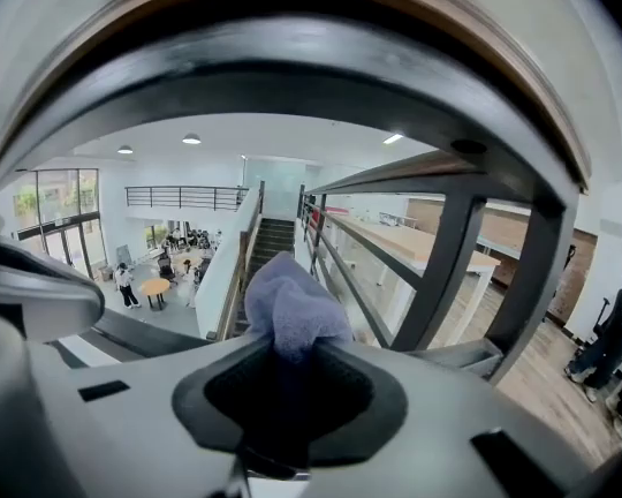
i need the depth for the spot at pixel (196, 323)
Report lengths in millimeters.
4044mm
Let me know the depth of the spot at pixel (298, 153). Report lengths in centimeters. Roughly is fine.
561cm
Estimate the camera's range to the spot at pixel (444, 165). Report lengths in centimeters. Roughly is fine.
25cm
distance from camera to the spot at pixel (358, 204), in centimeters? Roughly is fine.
608cm
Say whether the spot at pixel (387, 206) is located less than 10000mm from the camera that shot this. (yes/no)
yes
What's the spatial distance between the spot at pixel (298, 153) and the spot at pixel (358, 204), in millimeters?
2741mm
